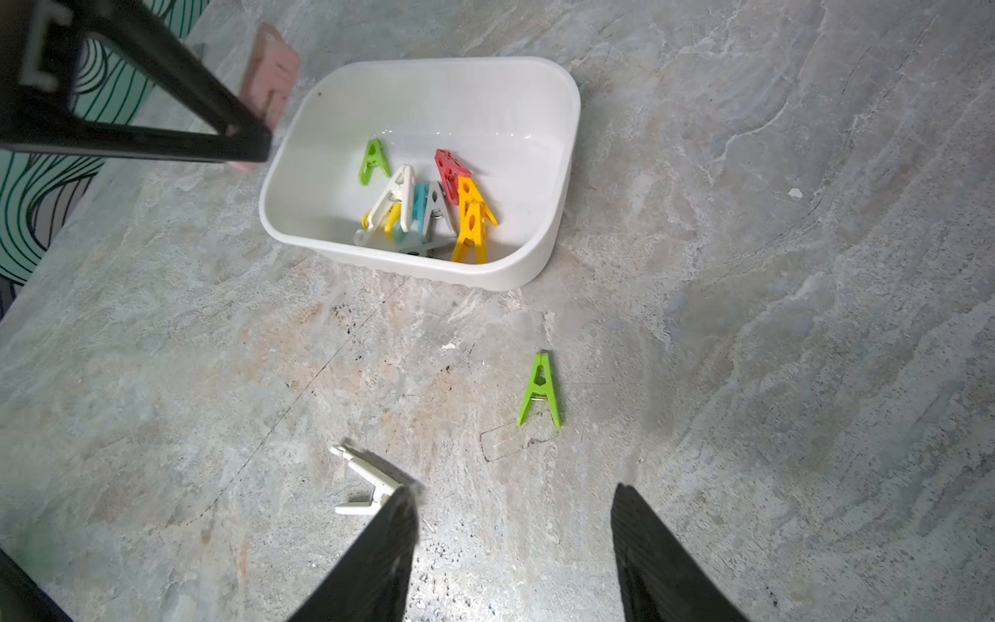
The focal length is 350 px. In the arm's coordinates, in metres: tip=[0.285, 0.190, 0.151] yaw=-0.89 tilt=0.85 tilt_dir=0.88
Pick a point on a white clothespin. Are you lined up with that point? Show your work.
White clothespin: pixel (364, 471)
Where the gripper would land if it went straight down: (558, 473)
Offset right in the image ≈ -0.134 m
Offset up in the image ≈ -0.001 m
Image right, in the arm's axes = (cos(yaw), sin(yaw)) = (cos(-0.89), sin(-0.89)) = (0.629, -0.777)
Image up, in the arm's axes = (-sin(yaw), cos(yaw)) = (0.777, 0.629)
Move = offset right × image right + offset up × image up = -0.134 × (0.629, -0.777) + (-0.001) × (0.777, 0.629) = (-0.085, 0.103) m
New position = tip + move = (0.285, 0.190) + (-0.085, 0.103) = (0.200, 0.293) m
Length of the move = √((-0.085)² + 0.103²) = 0.134 m
Lined up (within 0.02 m)? 0.134 ≥ 0.02, so no
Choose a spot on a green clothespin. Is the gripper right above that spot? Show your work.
Green clothespin: pixel (540, 390)
Where the gripper would land if it went straight down: (558, 473)
Offset right in the image ≈ -0.009 m
Offset up in the image ≈ 0.050 m
Image right, in the arm's axes = (cos(yaw), sin(yaw)) = (cos(-0.89), sin(-0.89)) = (0.629, -0.777)
Image up, in the arm's axes = (-sin(yaw), cos(yaw)) = (0.777, 0.629)
Move = offset right × image right + offset up × image up = -0.009 × (0.629, -0.777) + 0.050 × (0.777, 0.629) = (0.033, 0.038) m
New position = tip + move = (0.285, 0.190) + (0.033, 0.038) = (0.318, 0.228) m
Length of the move = √(0.033² + 0.038²) = 0.050 m
Lined up (within 0.02 m)? 0.050 ≥ 0.02, so no
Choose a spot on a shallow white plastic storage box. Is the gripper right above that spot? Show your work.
Shallow white plastic storage box: pixel (495, 111)
Where the gripper would land if it went straight down: (558, 473)
Offset right in the image ≈ -0.039 m
Offset up in the image ≈ 0.274 m
Image right, in the arm's axes = (cos(yaw), sin(yaw)) = (cos(-0.89), sin(-0.89)) = (0.629, -0.777)
Image up, in the arm's axes = (-sin(yaw), cos(yaw)) = (0.777, 0.629)
Move = offset right × image right + offset up × image up = -0.039 × (0.629, -0.777) + 0.274 × (0.777, 0.629) = (0.188, 0.203) m
New position = tip + move = (0.285, 0.190) + (0.188, 0.203) = (0.473, 0.393) m
Length of the move = √(0.188² + 0.203²) = 0.277 m
Lined up (within 0.02 m)? 0.277 ≥ 0.02, so no
